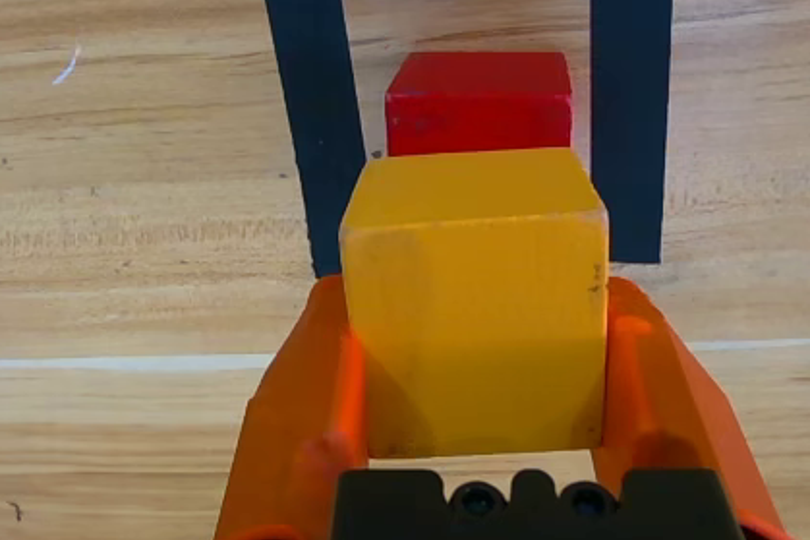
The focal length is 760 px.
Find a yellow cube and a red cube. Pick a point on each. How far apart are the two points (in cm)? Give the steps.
Yellow cube: pixel (476, 289), depth ~ 11.6 cm
Red cube: pixel (480, 101), depth ~ 15.9 cm
Difference across the image ~ 3.8 cm
Depth difference = 15.9 - 11.6 = 4.3 cm
Straight-line distance = sqrt(difference across the image**2 + depth difference**2) = sqrt(3.8**2 + 4.3**2) = 5.7 cm
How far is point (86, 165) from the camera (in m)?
0.220
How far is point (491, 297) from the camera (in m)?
0.116
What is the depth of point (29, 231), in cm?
23.2
